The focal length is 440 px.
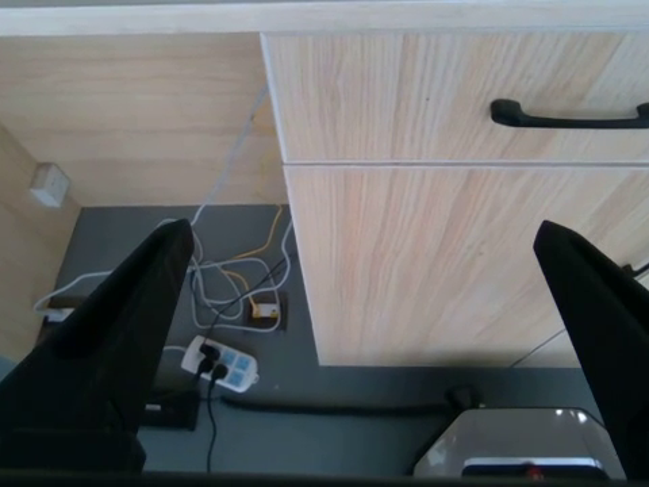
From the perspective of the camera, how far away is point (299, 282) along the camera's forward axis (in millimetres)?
1119

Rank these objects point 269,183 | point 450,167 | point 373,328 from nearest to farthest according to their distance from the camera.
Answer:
point 450,167 < point 373,328 < point 269,183

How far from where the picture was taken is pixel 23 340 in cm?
104.2

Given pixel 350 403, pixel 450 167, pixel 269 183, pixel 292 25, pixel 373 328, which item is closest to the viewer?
pixel 292 25

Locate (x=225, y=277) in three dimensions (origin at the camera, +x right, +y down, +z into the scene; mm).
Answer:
(-244, 86, 1118)

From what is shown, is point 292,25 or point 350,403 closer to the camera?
point 292,25

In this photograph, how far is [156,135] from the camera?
993 mm

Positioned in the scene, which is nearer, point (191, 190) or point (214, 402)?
point (214, 402)

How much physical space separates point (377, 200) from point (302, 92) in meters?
0.15

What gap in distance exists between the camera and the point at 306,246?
0.51 metres

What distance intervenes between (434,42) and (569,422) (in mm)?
797

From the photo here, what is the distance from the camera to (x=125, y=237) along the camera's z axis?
1.18 m

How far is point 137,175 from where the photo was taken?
3.645 ft

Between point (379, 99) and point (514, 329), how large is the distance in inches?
23.13

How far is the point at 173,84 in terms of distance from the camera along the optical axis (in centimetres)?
87.4

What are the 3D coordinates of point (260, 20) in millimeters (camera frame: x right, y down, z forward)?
(-37, -131, 268)

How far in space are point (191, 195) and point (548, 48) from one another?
1018 mm

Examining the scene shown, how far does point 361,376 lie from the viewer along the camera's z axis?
3.332 feet

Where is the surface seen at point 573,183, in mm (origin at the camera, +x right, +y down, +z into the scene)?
(226, -54, 400)

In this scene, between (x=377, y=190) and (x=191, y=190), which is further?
(x=191, y=190)

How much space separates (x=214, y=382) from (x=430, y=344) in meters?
0.48

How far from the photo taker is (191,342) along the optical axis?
1054 millimetres

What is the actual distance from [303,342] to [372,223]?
64.7cm
